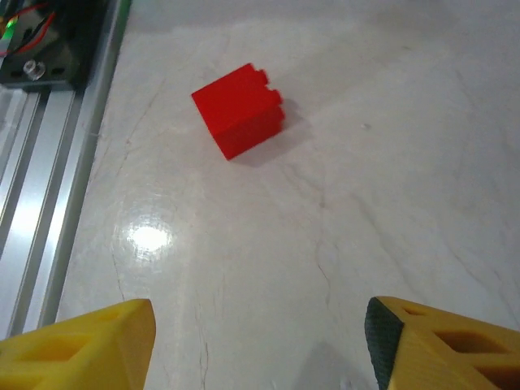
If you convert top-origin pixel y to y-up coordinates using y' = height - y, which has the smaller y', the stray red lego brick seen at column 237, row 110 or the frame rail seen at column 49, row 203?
the frame rail
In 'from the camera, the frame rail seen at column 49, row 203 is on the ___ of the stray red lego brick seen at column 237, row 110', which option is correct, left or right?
left
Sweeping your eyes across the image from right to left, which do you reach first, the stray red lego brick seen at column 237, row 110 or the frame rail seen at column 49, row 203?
the stray red lego brick
